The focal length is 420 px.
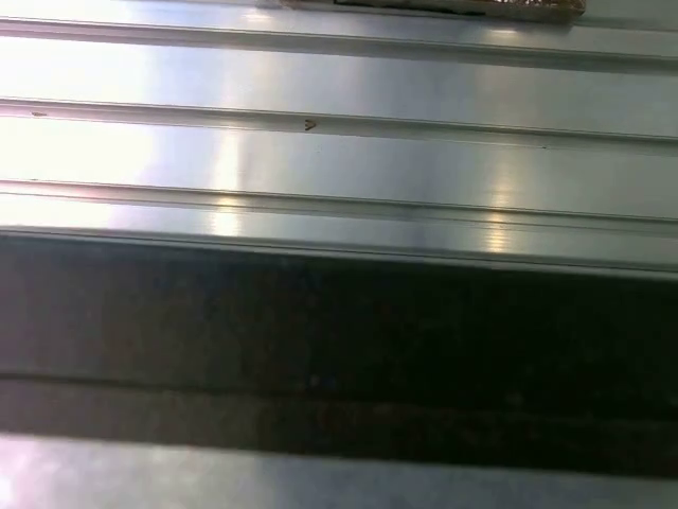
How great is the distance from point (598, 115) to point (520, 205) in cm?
6.0

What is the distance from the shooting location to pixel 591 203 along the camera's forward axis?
0.204 m

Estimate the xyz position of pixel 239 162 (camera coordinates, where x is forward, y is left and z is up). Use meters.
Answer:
(0.206, 0.047, 0.047)

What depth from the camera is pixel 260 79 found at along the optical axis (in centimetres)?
20.8

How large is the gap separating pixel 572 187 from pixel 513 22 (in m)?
0.087

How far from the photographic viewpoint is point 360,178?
0.676 ft

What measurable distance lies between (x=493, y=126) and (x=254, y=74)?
12.0 centimetres

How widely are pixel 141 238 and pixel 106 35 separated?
104mm

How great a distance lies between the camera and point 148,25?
206mm

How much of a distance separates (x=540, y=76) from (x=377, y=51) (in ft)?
0.269

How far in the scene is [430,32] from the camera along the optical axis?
20.6cm

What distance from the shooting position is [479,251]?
0.667 ft

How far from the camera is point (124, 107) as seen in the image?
0.207m

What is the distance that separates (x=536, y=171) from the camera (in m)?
0.205

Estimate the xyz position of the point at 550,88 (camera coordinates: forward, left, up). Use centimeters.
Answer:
(20.7, -10.6, 8.5)

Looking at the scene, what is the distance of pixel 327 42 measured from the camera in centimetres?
20.7

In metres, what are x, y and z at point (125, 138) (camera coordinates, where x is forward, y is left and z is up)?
(0.207, 0.105, 0.060)

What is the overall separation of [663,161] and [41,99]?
1.014 ft
